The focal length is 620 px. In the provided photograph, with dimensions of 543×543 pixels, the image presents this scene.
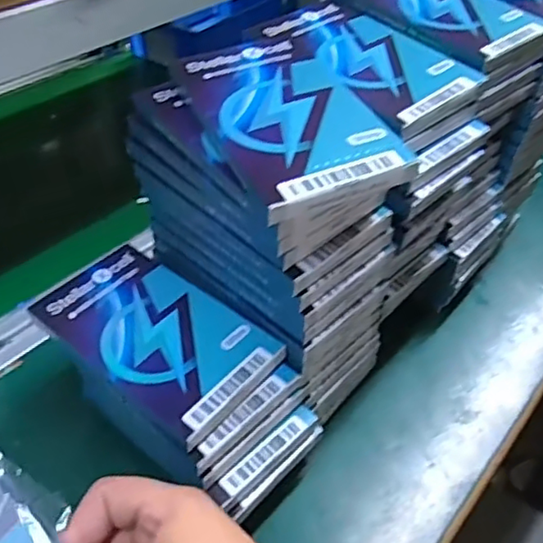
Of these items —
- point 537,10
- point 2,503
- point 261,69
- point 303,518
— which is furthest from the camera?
point 537,10

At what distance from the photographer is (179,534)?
253 millimetres

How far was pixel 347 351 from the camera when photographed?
1.269 feet

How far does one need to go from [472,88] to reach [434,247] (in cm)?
12.2

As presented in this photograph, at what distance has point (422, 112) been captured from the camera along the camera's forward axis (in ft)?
1.114

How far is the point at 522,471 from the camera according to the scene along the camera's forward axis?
118.1 centimetres

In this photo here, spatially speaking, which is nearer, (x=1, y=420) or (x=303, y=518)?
(x=303, y=518)

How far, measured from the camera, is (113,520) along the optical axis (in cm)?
27.5

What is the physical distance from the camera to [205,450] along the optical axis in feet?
1.023

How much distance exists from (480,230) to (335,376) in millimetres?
182

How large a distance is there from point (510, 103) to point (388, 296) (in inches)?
6.21

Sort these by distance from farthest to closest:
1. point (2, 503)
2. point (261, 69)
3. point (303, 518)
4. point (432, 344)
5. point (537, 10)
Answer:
point (432, 344)
point (537, 10)
point (303, 518)
point (261, 69)
point (2, 503)

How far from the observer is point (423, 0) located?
0.414 metres

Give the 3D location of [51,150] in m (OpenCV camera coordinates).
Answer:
(-0.310, -0.171, 0.866)

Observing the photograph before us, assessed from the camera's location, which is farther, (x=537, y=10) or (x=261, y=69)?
(x=537, y=10)

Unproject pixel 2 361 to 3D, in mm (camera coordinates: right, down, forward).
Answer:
(-193, 65, 441)

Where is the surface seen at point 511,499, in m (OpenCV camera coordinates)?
(0.454, 0.430, 1.166)

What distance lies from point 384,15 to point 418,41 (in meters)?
0.036

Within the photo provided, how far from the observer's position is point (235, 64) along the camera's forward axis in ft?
1.105

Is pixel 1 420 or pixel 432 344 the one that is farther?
pixel 432 344

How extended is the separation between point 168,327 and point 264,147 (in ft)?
0.405

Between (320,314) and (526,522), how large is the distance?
3.373 ft

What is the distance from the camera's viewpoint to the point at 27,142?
2.778ft
